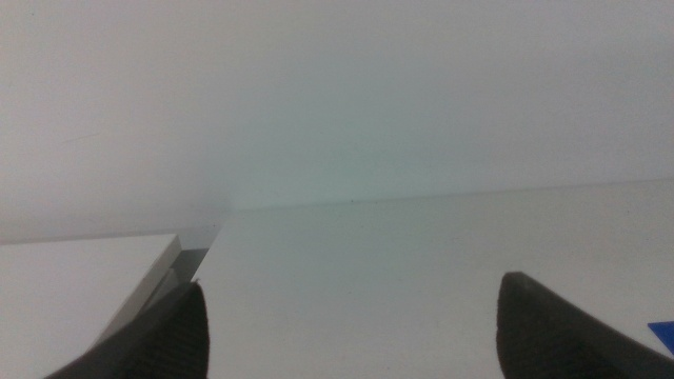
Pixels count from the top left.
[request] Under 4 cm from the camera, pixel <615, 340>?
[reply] no
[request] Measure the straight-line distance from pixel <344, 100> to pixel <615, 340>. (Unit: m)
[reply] about 0.538 m
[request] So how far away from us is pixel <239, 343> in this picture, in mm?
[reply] about 411 mm
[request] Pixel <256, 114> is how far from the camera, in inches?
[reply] about 24.2 in
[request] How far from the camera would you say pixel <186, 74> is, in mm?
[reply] about 596 mm
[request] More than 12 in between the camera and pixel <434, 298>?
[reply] yes
